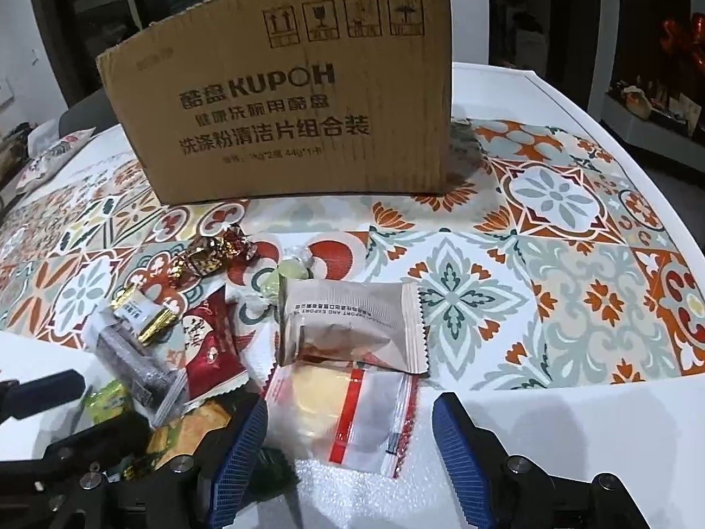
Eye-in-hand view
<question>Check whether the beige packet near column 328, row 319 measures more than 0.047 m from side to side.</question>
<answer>No</answer>
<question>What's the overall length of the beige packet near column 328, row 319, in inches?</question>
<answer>Around 2.4 in long.</answer>
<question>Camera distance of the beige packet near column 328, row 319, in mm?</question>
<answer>The camera is 131 mm from the beige packet near column 328, row 319.</answer>
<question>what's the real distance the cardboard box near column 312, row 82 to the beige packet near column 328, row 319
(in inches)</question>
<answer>Best guess: 5.2 in.</answer>
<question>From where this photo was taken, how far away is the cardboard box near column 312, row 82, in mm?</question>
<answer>Looks like 154 mm.</answer>
